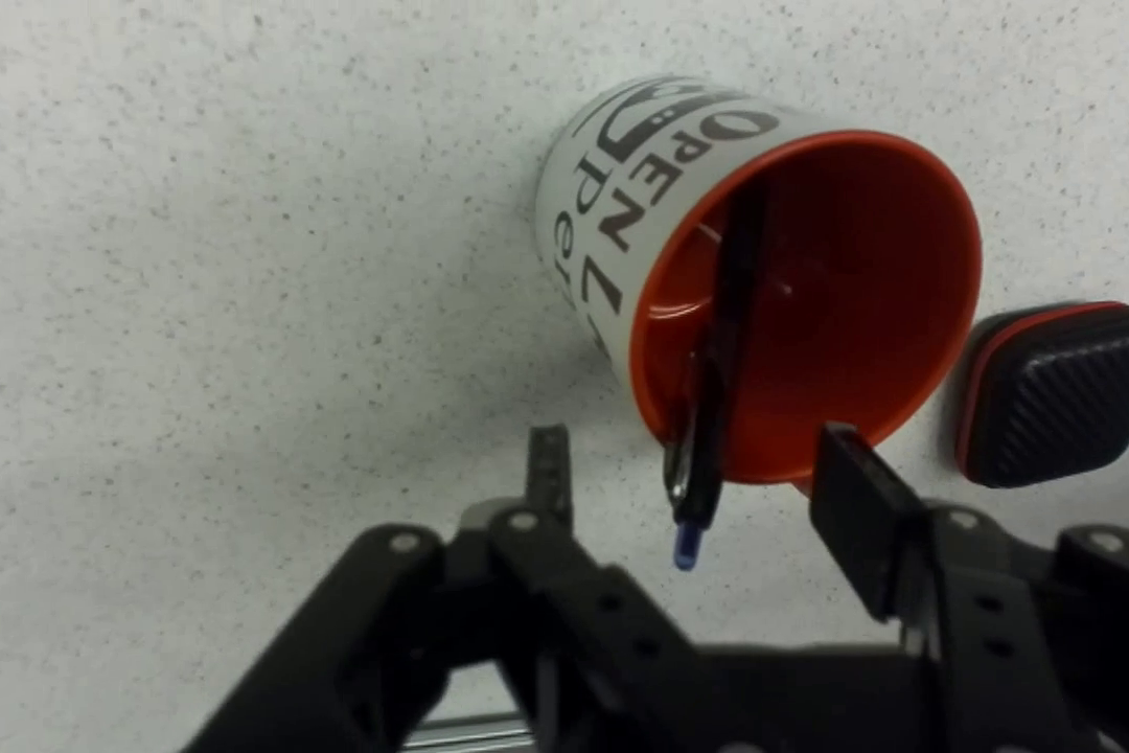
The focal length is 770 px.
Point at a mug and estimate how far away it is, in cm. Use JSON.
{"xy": [858, 325], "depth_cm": 20.7}
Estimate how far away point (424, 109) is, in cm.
22.2
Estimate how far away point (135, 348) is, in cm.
23.5
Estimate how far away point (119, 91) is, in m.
0.20
